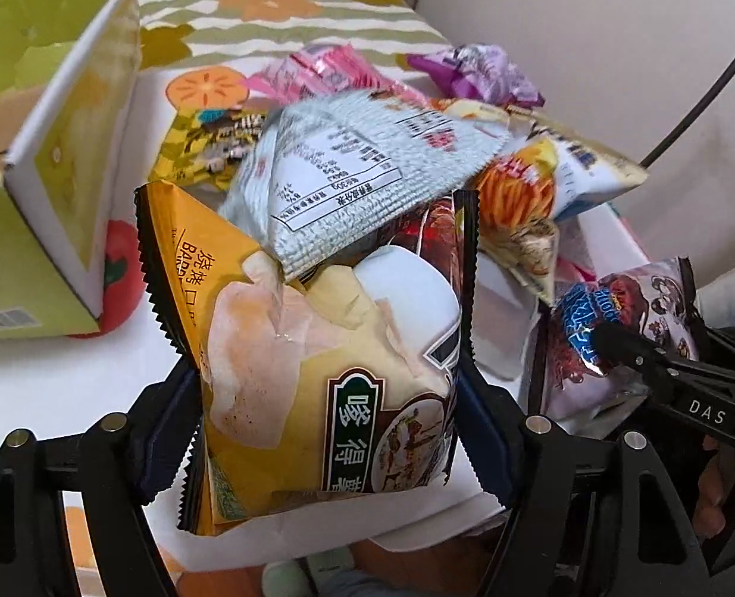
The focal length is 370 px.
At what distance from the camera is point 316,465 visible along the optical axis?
3.55 inches

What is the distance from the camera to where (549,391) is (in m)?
0.200

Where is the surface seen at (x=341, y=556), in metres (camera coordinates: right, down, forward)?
(-0.040, 0.609, 0.703)

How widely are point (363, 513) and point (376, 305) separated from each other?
0.421 feet

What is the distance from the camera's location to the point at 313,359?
0.279 feet

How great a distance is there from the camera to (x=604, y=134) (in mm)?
664

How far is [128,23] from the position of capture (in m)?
0.163

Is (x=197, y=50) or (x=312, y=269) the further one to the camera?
(x=197, y=50)

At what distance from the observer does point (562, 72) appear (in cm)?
70.4

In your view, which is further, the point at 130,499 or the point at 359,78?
the point at 359,78

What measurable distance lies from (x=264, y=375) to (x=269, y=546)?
120mm

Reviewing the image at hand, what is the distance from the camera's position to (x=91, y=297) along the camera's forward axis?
15.0 cm

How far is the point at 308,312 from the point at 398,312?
0.075ft

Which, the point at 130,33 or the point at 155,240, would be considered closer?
the point at 155,240

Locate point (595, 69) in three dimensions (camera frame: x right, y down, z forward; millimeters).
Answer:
(562, -508, 616)

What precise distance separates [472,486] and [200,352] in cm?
16.9

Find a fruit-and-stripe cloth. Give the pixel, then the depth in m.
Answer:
(305, 31), 0.703 m

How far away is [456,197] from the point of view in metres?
0.105
